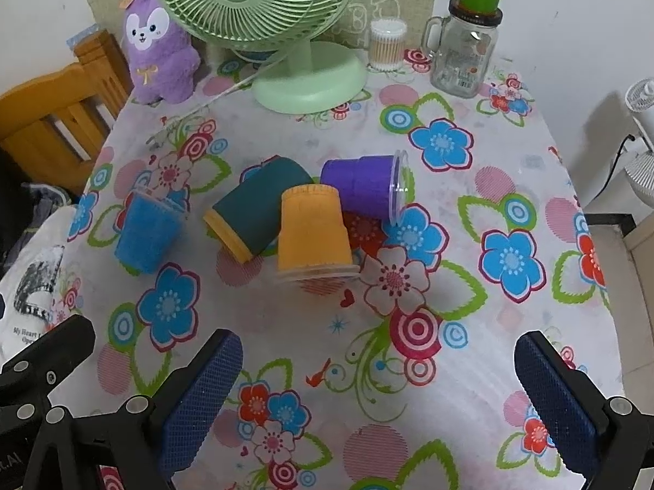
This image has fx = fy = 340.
1. Now determine: the purple cup at pixel [372, 184] or the purple plush toy, which is farther from the camera?
The purple plush toy.
2. How wide is the orange cup at pixel [314, 240] from the gripper's point of view?
About 5.8 cm.
3. In this picture, how far from the camera is the orange cup at pixel [314, 240]?
About 27.1 cm.
4. Find the distance between the purple plush toy at pixel [163, 59] and the purple cup at pixel [372, 184].
About 38.9 cm.
